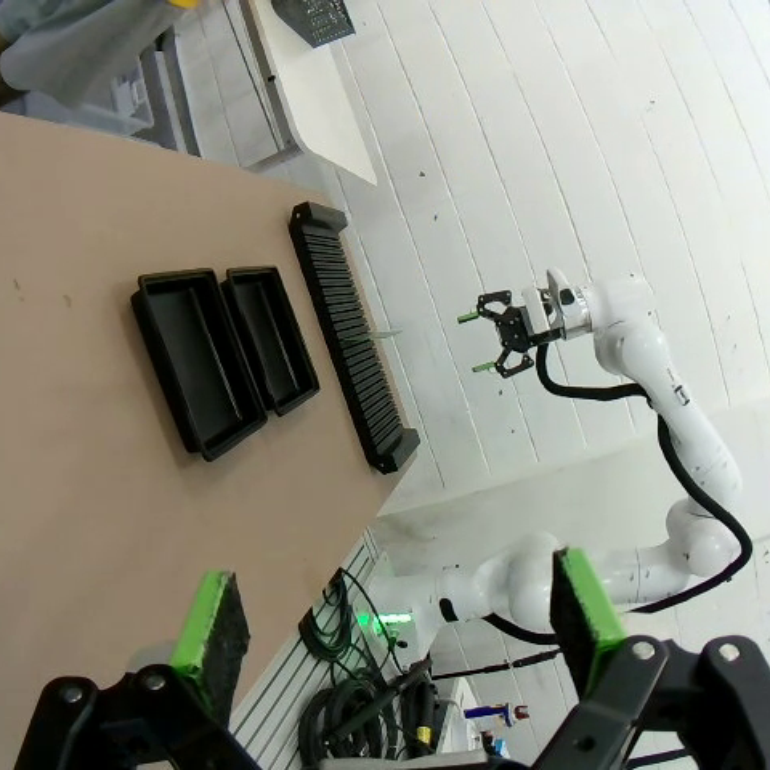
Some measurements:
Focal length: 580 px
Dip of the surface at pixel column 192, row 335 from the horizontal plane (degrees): 2°
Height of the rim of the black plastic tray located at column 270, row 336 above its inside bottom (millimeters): 26 millimeters
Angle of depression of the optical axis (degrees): 18°
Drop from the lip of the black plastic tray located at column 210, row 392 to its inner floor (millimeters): 26 millimeters
